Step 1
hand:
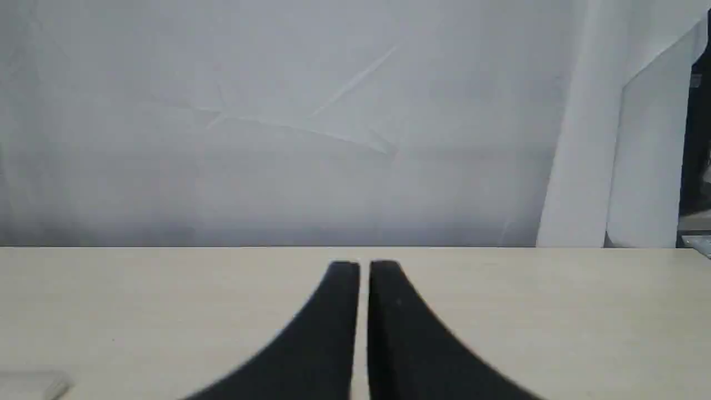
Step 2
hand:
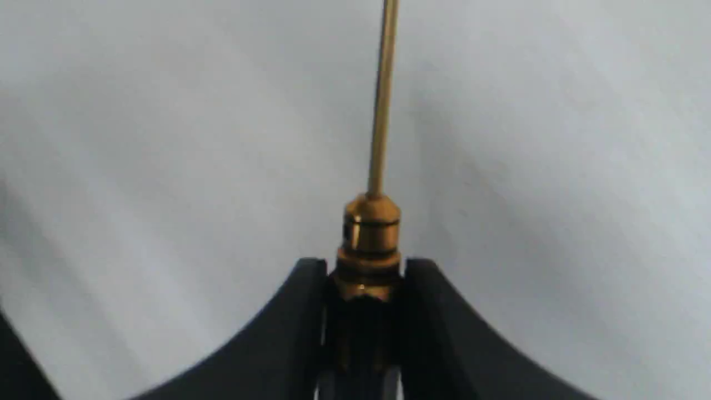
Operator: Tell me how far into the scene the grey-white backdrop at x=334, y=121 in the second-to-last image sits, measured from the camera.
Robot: Seen from the camera, the grey-white backdrop at x=334, y=121 in the second-to-last image lies at a depth of 69.9 centimeters.
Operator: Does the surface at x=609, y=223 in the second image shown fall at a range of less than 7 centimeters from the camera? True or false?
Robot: false
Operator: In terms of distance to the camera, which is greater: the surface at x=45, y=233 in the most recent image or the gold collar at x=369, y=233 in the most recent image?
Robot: Of the two, the surface at x=45, y=233 in the most recent image and the gold collar at x=369, y=233 in the most recent image, the farther is the surface at x=45, y=233 in the most recent image.
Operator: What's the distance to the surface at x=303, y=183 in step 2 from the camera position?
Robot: Along the camera's viewing axis, the surface at x=303, y=183 in step 2 is 16.0 centimeters out.
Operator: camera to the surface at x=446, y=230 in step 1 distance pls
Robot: The estimated depth of the surface at x=446, y=230 in step 1 from the camera is 75.1 centimeters.
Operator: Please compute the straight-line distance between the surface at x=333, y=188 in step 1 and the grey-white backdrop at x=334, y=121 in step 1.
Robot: The vector from the surface at x=333, y=188 in step 1 to the grey-white backdrop at x=334, y=121 in step 1 has a length of 9.8 centimeters.
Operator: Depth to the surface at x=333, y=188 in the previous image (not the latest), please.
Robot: The camera is separated from the surface at x=333, y=188 in the previous image (not the latest) by 72.9 centimeters.
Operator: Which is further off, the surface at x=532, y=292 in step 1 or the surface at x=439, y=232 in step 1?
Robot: Measured from the camera, the farther of the surface at x=532, y=292 in step 1 and the surface at x=439, y=232 in step 1 is the surface at x=439, y=232 in step 1.
